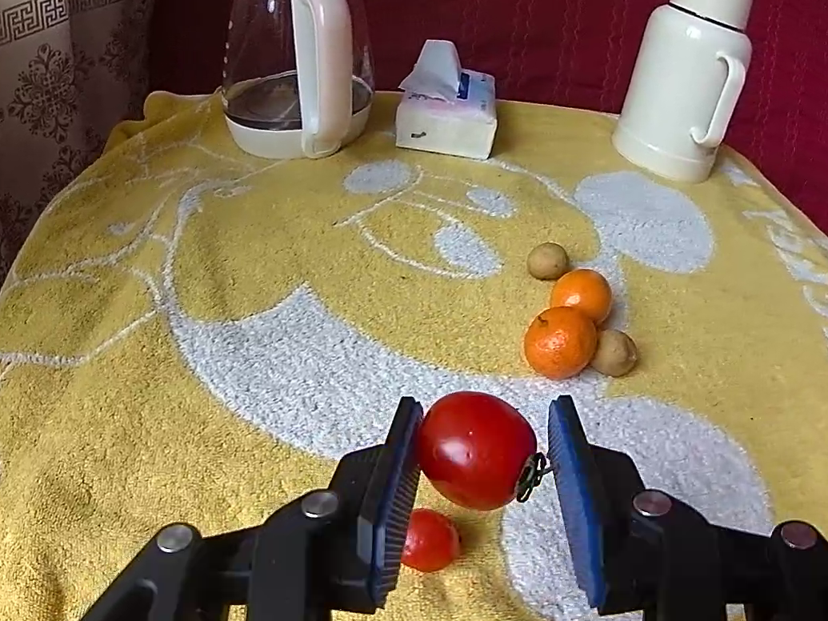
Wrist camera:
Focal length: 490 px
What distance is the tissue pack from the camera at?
0.432 m
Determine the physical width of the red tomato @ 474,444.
0.025 m
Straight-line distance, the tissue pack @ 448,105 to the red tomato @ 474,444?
0.386 m
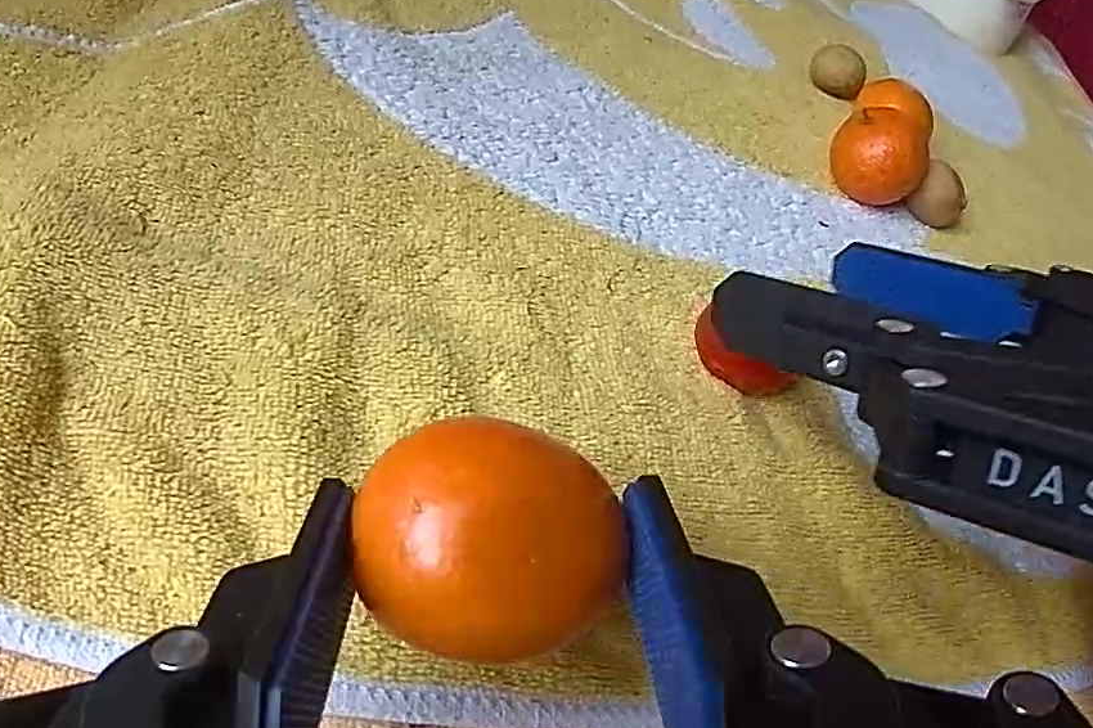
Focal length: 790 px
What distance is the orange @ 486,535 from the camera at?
0.100 m
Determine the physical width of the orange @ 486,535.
0.038 m
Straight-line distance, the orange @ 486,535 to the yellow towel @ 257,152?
0.158 m
